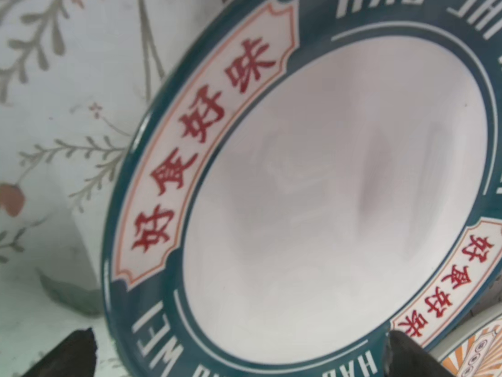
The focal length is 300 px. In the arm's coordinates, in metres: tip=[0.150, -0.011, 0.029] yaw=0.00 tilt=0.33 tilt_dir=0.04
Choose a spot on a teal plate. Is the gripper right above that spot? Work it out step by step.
Teal plate: pixel (323, 186)
Spot straight below the gripper: (225, 295)
Gap right in the image ≈ 0.037 m
Gap up in the image ≈ 0.036 m
Image right, in the arm's axes = (cos(yaw), sin(yaw)) = (cos(0.00), sin(0.00)) = (1.000, 0.000)
Image up, in the arm's axes = (-sin(yaw), cos(yaw)) = (0.000, 1.000)
Move = gap right * image right + gap up * image up = 0.037 * (1.000, 0.000) + 0.036 * (0.000, 1.000) = (0.037, 0.036) m
Goal = tip + move = (0.150, -0.011) + (0.037, 0.036) = (0.187, 0.025) m
Distance to move = sqrt(0.037^2 + 0.036^2) = 0.052 m
Lined up (within 0.02 m)? 0.052 >= 0.02, so no
